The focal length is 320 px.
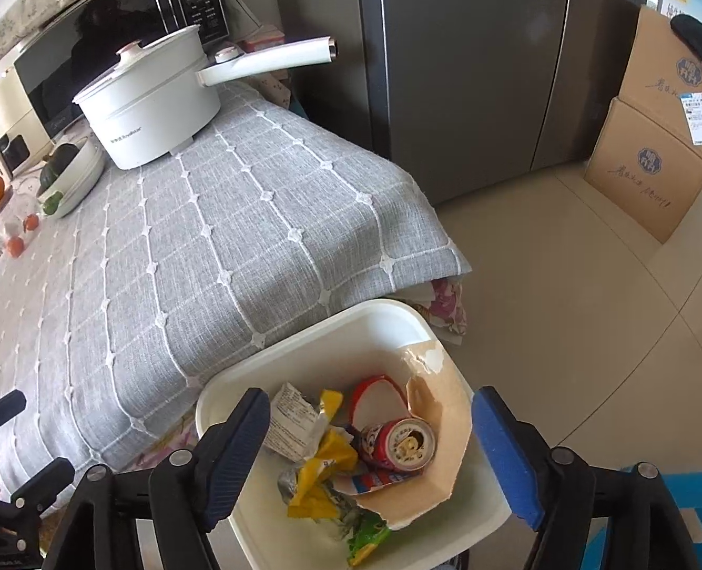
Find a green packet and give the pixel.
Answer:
(367, 537)

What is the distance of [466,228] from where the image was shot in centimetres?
66.8

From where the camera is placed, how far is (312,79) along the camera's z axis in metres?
0.647

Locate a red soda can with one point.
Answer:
(400,445)

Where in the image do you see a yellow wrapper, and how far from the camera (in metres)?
(325,455), 0.257 metres

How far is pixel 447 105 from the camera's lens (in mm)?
467

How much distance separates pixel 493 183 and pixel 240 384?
68.3 cm

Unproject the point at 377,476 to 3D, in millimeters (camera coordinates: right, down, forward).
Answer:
(23, 185, 275)

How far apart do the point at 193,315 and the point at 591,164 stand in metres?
1.001

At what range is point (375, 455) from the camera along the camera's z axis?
0.269m

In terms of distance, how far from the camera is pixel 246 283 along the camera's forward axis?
0.835 feet

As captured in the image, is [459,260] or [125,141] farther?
[125,141]

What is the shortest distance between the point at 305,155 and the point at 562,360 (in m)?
0.531

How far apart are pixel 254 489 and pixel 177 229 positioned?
275 millimetres

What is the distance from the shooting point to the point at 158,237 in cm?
31.3

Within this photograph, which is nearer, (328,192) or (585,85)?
(328,192)

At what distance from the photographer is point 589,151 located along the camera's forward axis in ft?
2.475

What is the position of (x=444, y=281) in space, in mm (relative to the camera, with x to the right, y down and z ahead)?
(117, -5, 393)

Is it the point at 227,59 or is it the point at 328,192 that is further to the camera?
the point at 227,59

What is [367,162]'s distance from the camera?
1.051 ft

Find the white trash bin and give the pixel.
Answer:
(317, 326)
